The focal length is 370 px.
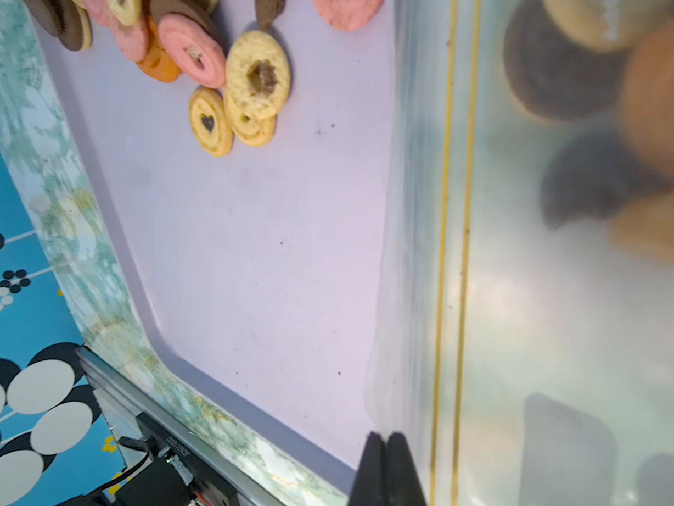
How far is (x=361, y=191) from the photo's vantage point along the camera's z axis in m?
0.144

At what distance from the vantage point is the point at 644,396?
0.103m

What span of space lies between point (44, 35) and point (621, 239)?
0.342 meters

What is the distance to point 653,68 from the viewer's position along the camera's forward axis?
0.244 ft

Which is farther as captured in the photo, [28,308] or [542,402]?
[28,308]

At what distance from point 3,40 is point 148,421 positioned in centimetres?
38.9

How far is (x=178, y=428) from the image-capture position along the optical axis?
0.433 m

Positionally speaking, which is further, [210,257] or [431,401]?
[210,257]

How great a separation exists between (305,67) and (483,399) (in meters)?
0.139

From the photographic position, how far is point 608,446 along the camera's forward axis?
0.379 feet

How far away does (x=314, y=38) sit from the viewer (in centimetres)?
13.5

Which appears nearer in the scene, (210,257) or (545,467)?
(545,467)

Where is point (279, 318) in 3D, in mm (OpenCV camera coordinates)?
(-31, 34, 212)

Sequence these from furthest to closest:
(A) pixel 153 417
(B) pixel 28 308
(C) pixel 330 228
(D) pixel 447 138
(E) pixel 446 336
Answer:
1. (B) pixel 28 308
2. (A) pixel 153 417
3. (C) pixel 330 228
4. (E) pixel 446 336
5. (D) pixel 447 138

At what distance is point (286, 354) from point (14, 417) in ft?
1.959

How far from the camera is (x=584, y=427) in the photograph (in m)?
0.119

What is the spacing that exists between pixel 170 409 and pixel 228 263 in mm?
295

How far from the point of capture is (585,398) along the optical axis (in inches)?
4.53

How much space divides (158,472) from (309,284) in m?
0.362

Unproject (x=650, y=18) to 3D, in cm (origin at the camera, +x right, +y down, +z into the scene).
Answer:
(6.8, -4.8, 7.2)

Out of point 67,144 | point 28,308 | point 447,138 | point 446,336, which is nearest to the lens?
point 447,138

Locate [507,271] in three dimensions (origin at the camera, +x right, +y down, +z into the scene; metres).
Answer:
(0.057, 0.006, 0.117)

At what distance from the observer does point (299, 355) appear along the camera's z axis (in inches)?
8.36
